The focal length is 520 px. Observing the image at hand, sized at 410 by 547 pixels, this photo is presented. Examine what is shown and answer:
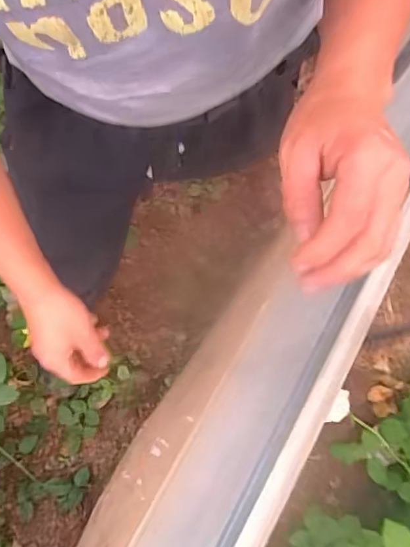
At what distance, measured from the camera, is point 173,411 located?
100.7 centimetres

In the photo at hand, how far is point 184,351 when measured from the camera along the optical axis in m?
1.19

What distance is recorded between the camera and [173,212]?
128.4 centimetres

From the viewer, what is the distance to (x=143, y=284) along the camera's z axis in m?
1.23

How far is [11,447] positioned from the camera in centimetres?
111.9

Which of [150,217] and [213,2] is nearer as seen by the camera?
[213,2]

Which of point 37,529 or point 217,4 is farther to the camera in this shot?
point 37,529

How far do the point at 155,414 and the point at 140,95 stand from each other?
77.8cm

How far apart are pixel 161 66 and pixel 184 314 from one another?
2.879 ft

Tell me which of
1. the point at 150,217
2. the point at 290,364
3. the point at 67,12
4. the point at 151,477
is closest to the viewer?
the point at 67,12

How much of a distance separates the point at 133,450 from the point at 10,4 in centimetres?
93.0

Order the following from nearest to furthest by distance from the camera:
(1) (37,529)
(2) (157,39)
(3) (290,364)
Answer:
(2) (157,39) → (3) (290,364) → (1) (37,529)

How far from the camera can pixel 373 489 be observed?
3.725 ft

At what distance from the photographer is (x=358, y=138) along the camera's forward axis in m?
0.29

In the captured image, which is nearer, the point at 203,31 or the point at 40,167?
the point at 203,31

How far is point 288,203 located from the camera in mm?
312

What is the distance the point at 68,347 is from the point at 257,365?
1.418 feet

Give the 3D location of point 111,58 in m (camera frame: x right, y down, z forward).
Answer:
(-0.065, -0.149, 0.353)

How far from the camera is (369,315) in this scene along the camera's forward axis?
1.252ft

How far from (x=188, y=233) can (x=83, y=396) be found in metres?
0.46

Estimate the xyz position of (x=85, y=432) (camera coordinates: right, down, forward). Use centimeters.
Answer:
(-25.5, 33.9, 109.8)

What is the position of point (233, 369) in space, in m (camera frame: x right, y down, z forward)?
(0.046, 0.167, 0.922)

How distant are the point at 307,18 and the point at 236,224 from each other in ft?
2.67
